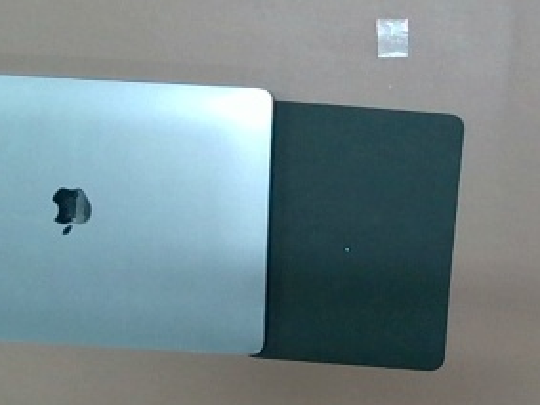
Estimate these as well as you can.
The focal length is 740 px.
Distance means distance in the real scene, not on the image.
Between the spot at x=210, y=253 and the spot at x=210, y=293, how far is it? 32 millimeters.
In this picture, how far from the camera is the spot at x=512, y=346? 577 millimeters.
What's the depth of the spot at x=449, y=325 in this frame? 583 millimeters.
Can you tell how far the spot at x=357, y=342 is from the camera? 594 millimeters.
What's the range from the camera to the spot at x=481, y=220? 570 millimeters.
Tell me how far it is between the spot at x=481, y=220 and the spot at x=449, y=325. 89 millimeters.
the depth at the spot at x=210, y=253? 595 millimeters.
